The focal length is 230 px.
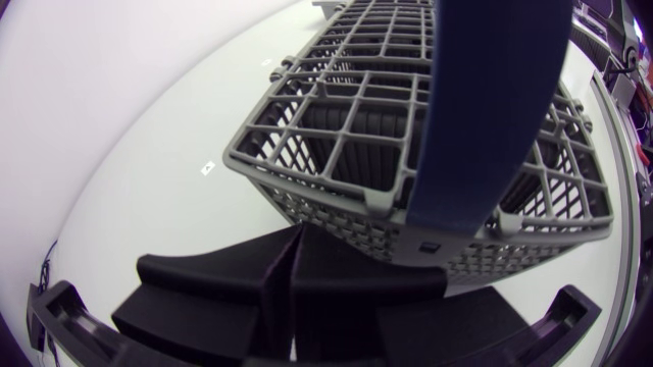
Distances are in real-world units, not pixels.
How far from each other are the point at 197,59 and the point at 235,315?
0.653 m

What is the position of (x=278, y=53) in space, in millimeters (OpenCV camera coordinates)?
(-74, -215, 399)

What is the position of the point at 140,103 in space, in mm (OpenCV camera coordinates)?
(-439, -156, 436)

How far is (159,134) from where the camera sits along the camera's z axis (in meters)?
0.347

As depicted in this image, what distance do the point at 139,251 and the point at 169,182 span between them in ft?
0.332

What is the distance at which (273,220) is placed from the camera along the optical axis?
0.196m

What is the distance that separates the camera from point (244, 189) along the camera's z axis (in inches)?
8.83

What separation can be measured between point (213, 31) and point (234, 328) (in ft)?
2.239

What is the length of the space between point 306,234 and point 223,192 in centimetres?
17.2

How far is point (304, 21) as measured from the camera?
0.487m

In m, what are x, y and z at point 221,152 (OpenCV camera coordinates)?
(-0.117, -0.017, 0.267)

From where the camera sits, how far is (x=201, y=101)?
366 millimetres

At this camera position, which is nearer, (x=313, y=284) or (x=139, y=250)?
(x=313, y=284)

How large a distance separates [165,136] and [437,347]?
16.75 inches

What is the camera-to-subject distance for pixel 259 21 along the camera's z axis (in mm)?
614

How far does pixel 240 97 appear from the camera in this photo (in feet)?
1.095

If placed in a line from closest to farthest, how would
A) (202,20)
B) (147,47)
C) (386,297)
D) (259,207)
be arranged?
(386,297)
(259,207)
(147,47)
(202,20)

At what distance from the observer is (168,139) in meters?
0.326

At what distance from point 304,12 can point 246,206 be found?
1.881 feet

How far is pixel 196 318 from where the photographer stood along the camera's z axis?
3.3 cm

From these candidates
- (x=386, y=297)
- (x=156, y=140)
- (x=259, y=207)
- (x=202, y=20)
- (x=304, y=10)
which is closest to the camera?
(x=386, y=297)

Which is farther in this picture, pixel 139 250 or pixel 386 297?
pixel 139 250

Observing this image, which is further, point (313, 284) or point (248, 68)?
point (248, 68)
